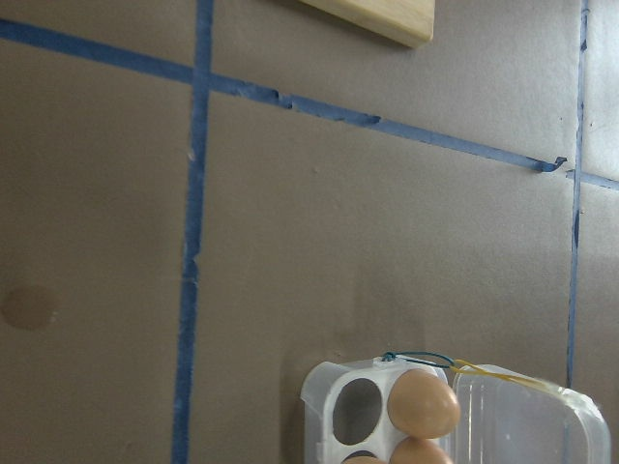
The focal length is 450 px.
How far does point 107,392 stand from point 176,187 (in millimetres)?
117

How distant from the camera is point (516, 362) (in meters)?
0.42

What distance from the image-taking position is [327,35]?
30.7cm

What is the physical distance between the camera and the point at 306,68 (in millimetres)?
299

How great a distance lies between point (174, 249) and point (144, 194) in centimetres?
3.5

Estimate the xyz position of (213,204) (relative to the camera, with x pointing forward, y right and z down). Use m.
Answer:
(0.267, -0.057, -0.018)

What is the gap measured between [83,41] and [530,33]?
392 mm

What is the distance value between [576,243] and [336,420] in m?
0.34

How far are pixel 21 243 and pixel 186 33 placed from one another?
0.472ft

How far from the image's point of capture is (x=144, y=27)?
24.6 cm

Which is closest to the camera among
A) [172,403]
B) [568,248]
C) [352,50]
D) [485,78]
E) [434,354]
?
[172,403]

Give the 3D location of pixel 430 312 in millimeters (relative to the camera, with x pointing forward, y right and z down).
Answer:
(361, 97, 63)

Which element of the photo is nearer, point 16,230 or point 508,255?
point 16,230

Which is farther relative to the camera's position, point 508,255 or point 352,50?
point 508,255

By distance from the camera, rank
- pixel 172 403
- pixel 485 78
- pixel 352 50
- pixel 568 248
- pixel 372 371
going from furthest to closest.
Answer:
pixel 568 248, pixel 485 78, pixel 352 50, pixel 372 371, pixel 172 403

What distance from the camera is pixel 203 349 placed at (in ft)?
0.87

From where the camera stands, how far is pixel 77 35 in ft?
0.75

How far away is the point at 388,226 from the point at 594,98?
0.33m

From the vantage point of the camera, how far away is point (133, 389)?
0.805ft

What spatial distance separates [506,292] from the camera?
411 millimetres

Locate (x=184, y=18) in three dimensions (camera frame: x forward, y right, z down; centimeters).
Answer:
(25.7, -7.2, -12.4)

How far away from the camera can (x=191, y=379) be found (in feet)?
0.86

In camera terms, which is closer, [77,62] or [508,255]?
[77,62]
